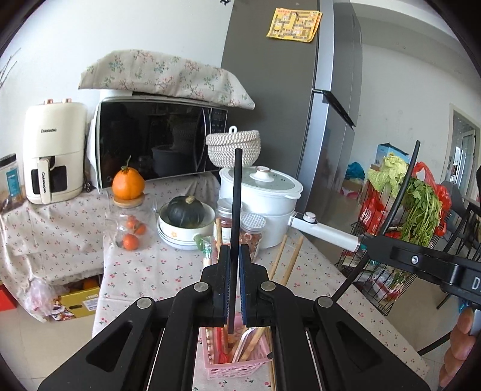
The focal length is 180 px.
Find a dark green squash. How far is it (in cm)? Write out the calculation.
Location: (186, 212)
Edge pixels: (166, 210), (204, 213)
Size in the image = √((204 − 166)² + (213 − 210)²) = 38 px
Actual size ≈ 10.0 cm
Depth = focal length × actual size ÷ size in the image = 180 × 10.0 ÷ 38 = 47.4 cm
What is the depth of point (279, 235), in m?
0.494
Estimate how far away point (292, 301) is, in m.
0.064
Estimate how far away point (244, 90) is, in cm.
58.6
